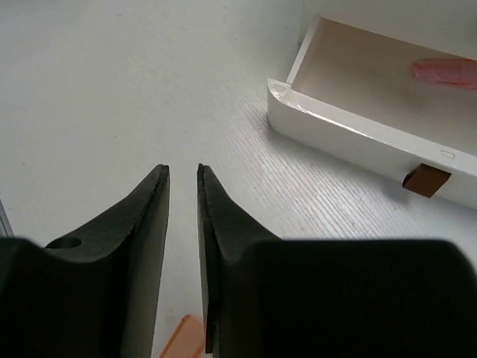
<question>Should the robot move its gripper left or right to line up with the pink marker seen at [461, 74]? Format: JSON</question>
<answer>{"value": "right"}</answer>
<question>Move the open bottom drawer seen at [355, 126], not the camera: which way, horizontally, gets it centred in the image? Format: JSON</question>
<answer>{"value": "left"}</answer>
